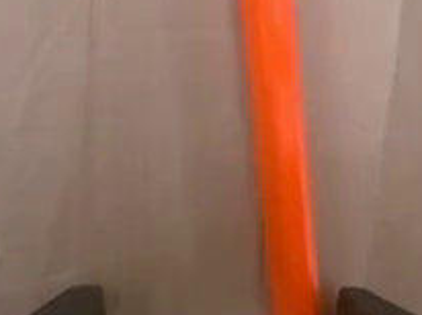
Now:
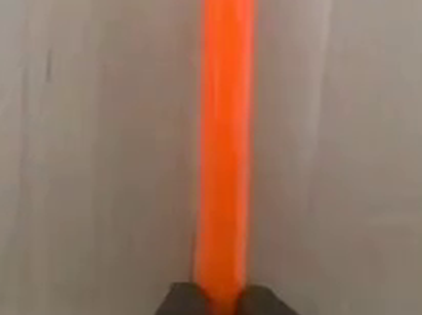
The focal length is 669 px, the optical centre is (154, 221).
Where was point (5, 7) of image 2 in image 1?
out of view
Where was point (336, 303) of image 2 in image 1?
[405, 238]
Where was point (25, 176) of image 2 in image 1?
[88, 104]
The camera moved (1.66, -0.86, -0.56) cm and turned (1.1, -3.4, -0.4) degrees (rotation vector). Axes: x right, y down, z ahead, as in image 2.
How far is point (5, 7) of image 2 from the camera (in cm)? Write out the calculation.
Match in image 1: out of view, so can't triangulate
Estimated depth: about 10.0 cm
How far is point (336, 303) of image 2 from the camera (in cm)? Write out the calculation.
Match in image 1: (405, 238)
Lens distortion: small
Corrected for the turn = (405, 238) rotated by (-1.1, 3.4, 0.4) degrees = (451, 253)
Shift in x = 451 - 336 = 115 px
Pixels from centre = 451 - 154 = 297 px
Depth = (focal length * move right - pixels from centre * move ahead) / shift = (669 * 1.66 - 297 * (-0.56)) / 115 = (1110.54 - (-166.32)) / 115 = 1276.86 / 115 = 11.1 cm
